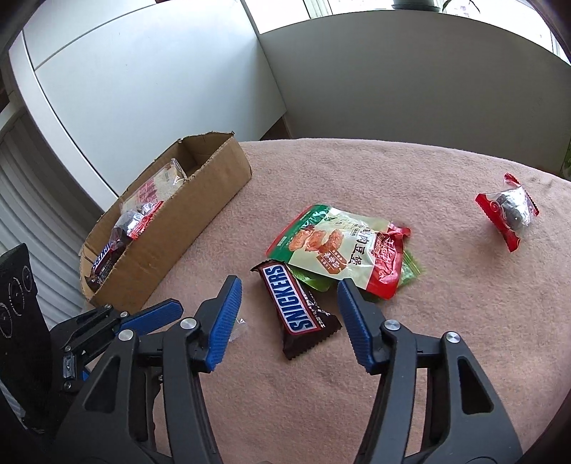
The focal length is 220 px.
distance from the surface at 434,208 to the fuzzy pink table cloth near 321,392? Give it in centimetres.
17.0 cm

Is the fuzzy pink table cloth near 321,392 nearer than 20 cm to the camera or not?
yes

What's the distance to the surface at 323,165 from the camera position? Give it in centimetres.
24.5 cm

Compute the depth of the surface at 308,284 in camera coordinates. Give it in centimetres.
14.6 cm

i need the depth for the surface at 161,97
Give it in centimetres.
34.8 cm

